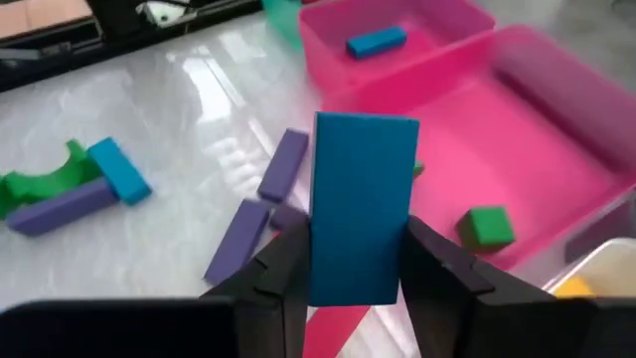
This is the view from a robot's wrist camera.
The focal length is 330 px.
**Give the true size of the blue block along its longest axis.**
2.3in

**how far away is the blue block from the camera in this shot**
3.8in

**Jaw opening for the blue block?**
1.2in

